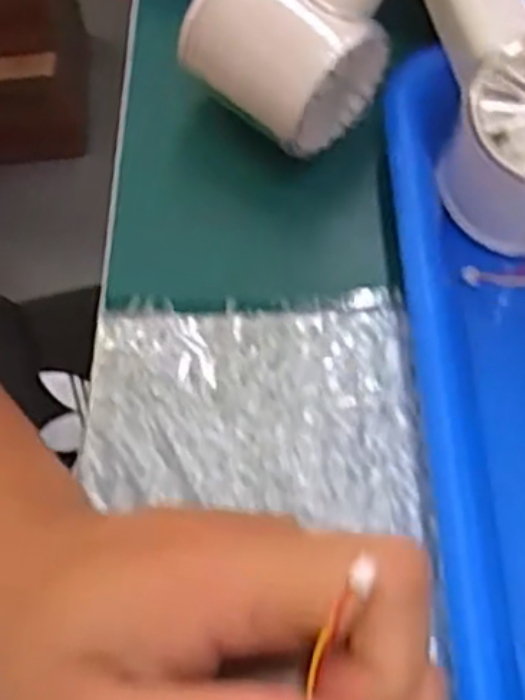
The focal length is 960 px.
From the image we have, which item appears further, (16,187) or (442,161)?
(16,187)

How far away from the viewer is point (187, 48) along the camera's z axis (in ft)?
1.16

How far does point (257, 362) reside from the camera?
1.085 feet

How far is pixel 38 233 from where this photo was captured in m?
1.18

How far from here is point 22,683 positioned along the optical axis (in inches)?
9.31

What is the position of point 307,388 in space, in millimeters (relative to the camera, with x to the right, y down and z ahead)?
(15, 12, 326)

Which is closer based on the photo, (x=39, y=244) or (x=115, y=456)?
(x=115, y=456)

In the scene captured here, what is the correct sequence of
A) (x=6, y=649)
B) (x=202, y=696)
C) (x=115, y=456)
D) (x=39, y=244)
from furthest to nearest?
1. (x=39, y=244)
2. (x=115, y=456)
3. (x=6, y=649)
4. (x=202, y=696)

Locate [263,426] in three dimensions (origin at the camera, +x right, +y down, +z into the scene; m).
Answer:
(0.000, 0.025, 0.324)

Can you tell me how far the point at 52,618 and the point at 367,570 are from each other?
76mm

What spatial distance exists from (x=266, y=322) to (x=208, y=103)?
105mm

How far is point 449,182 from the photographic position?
0.34 m

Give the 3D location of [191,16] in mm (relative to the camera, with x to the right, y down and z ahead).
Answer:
(-26, -124, 346)

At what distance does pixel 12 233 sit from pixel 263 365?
923 millimetres

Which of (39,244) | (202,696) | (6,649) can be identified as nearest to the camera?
(202,696)

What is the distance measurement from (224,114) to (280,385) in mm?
124

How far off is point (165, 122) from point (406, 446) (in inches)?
6.86

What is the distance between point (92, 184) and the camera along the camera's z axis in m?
1.17

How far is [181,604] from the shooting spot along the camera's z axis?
222 mm

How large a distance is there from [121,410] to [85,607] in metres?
0.11

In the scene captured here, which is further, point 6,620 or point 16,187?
point 16,187

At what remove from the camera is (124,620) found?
0.22 metres

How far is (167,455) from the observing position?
0.32 m
